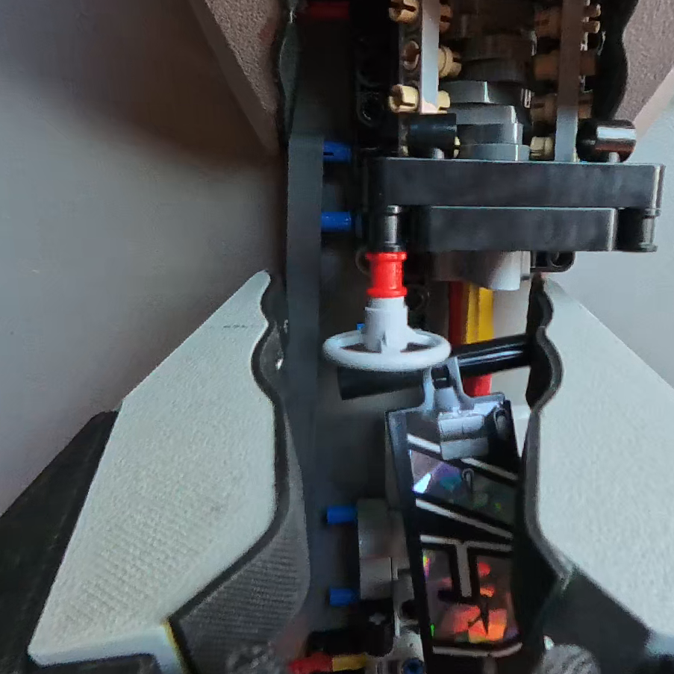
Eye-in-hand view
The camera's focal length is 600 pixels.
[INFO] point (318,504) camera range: 17 cm
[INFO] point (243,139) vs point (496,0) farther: point (243,139)
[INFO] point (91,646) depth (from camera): 6 cm
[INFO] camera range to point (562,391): 9 cm
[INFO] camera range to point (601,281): 15 cm
